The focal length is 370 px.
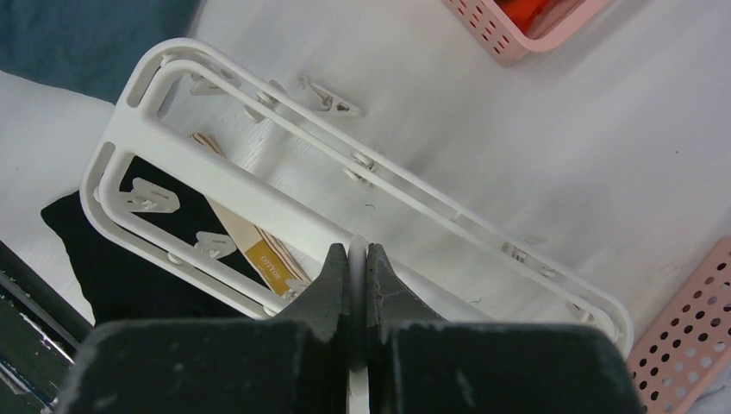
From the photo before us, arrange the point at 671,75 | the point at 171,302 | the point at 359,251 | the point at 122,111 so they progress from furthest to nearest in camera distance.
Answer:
the point at 171,302, the point at 671,75, the point at 122,111, the point at 359,251

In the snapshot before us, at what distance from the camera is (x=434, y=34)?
0.336 metres

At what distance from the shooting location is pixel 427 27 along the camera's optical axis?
33.6 centimetres

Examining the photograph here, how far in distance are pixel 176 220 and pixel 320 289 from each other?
0.330m

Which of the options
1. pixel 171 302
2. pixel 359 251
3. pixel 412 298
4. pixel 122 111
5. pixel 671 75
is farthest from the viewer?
pixel 171 302

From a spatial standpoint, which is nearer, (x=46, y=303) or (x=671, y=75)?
(x=671, y=75)

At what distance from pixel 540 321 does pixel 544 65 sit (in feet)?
0.774

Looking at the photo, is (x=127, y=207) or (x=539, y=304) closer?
(x=127, y=207)

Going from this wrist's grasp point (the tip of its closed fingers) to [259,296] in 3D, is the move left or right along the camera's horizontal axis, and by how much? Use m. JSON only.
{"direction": "left", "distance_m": 0.064}

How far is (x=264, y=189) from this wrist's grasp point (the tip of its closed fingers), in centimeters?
10.1

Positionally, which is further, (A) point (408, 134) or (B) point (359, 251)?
(A) point (408, 134)

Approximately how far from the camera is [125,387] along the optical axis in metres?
0.031

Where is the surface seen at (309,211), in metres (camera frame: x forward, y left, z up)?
(0.232, 0.033, -0.002)

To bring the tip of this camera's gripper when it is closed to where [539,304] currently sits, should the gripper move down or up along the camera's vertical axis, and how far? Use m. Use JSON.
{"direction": "down", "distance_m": 0.074}

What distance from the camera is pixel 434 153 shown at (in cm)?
34.7

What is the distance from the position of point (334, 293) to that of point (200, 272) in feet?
0.585

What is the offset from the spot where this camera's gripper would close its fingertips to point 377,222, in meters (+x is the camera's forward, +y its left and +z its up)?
(0.210, -0.015, 0.003)

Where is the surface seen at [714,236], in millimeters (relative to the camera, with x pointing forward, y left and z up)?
(329, -312, -25)

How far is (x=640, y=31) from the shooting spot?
31.8 cm

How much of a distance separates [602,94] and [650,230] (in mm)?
130

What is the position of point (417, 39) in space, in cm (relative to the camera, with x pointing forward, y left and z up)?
(33.8, -4.9, 15.4)

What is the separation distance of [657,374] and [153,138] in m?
0.419

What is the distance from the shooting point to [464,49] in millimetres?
335

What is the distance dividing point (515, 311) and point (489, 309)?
2.5cm

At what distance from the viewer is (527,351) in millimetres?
32

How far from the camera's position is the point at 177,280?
1.242 feet

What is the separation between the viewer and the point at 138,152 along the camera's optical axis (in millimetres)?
225
